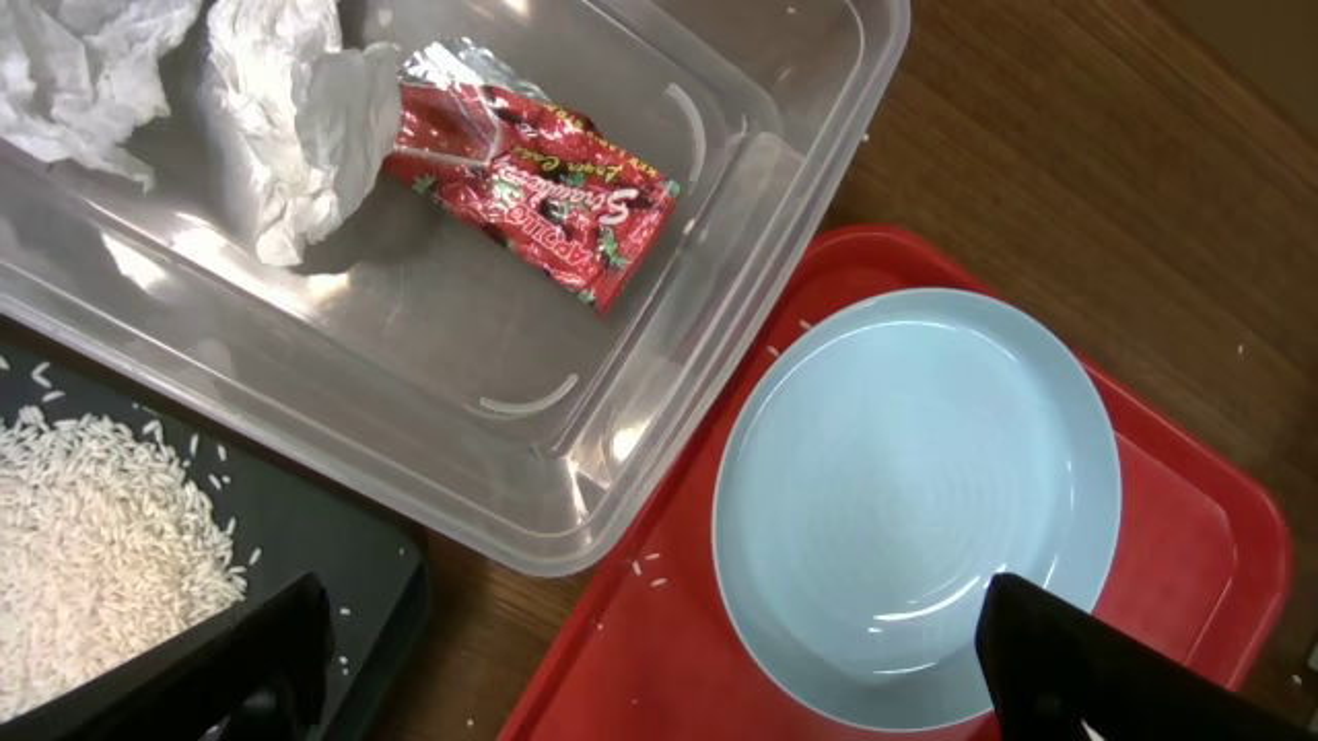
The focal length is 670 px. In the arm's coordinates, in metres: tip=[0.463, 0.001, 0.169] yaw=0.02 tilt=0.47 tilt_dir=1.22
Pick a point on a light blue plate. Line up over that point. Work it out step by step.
Light blue plate: pixel (921, 472)
Where the gripper would land: (602, 498)
Error right in the picture ~ 0.150 m
Error up in the picture ~ -0.013 m (measured in the arm's xy plane; from this camera angle, the point appears above the landing spot)
Picture right, in the arm's axes = (cos(yaw), sin(yaw)) = (cos(0.02), sin(0.02)) = (1.000, 0.020)
Picture up, in the arm's axes = (-sin(yaw), cos(yaw)) = (-0.020, 1.000)
Move = error right * picture right + error up * picture up = 0.150 * (1.000, 0.020) + (-0.013) * (-0.020, 1.000) = (0.150, -0.010) m
Goal = tip + move = (0.463, 0.001) + (0.150, -0.010) = (0.613, -0.009) m
Length of the move = sqrt(0.150**2 + (-0.010)**2) = 0.150 m
Lined up before the move (within 0.02 m)? 0.150 >= 0.02, so no
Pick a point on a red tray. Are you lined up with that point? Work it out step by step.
Red tray: pixel (647, 676)
Where the gripper would land: (602, 498)
Error right in the picture ~ 0.029 m
Error up in the picture ~ -0.097 m
Picture right, in the arm's axes = (cos(yaw), sin(yaw)) = (cos(0.02), sin(0.02)) = (1.000, 0.020)
Picture up, in the arm's axes = (-sin(yaw), cos(yaw)) = (-0.020, 1.000)
Move = error right * picture right + error up * picture up = 0.029 * (1.000, 0.020) + (-0.097) * (-0.020, 1.000) = (0.031, -0.096) m
Goal = tip + move = (0.463, 0.001) + (0.031, -0.096) = (0.494, -0.095) m
Length of the move = sqrt(0.031**2 + (-0.096)**2) = 0.101 m
Lined up (within 0.02 m)? 0.101 >= 0.02, so no
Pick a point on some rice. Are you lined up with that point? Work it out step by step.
Rice: pixel (116, 552)
Where the gripper would land: (602, 498)
Error right in the picture ~ -0.166 m
Error up in the picture ~ -0.037 m
Picture right, in the arm's axes = (cos(yaw), sin(yaw)) = (cos(0.02), sin(0.02)) = (1.000, 0.020)
Picture up, in the arm's axes = (-sin(yaw), cos(yaw)) = (-0.020, 1.000)
Move = error right * picture right + error up * picture up = -0.166 * (1.000, 0.020) + (-0.037) * (-0.020, 1.000) = (-0.165, -0.040) m
Goal = tip + move = (0.463, 0.001) + (-0.165, -0.040) = (0.298, -0.039) m
Length of the move = sqrt((-0.165)**2 + (-0.040)**2) = 0.170 m
Lined up (within 0.02 m)? 0.170 >= 0.02, so no
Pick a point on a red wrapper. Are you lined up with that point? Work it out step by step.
Red wrapper: pixel (509, 157)
Where the gripper would land: (602, 498)
Error right in the picture ~ -0.027 m
Error up in the picture ~ 0.106 m
Picture right, in the arm's axes = (cos(yaw), sin(yaw)) = (cos(0.02), sin(0.02)) = (1.000, 0.020)
Picture up, in the arm's axes = (-sin(yaw), cos(yaw)) = (-0.020, 1.000)
Move = error right * picture right + error up * picture up = -0.027 * (1.000, 0.020) + 0.106 * (-0.020, 1.000) = (-0.029, 0.105) m
Goal = tip + move = (0.463, 0.001) + (-0.029, 0.105) = (0.434, 0.106) m
Length of the move = sqrt((-0.029)**2 + 0.105**2) = 0.109 m
Lined up (within 0.02 m)? 0.109 >= 0.02, so no
